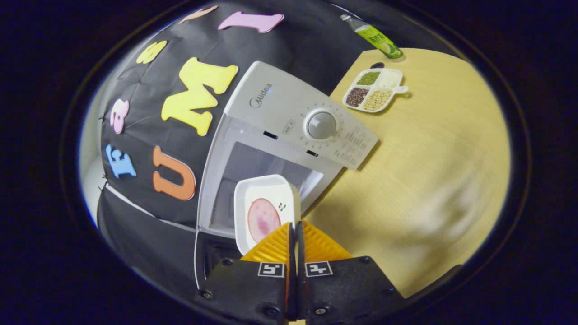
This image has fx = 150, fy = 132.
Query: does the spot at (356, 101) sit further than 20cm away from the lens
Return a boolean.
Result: true
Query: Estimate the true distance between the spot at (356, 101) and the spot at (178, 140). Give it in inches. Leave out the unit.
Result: 27.0
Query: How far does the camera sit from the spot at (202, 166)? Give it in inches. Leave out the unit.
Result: 22.7
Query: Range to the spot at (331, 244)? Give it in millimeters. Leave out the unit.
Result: 95
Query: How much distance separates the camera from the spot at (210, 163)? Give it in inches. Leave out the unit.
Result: 7.7
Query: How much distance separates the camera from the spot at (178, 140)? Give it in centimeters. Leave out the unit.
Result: 48.4
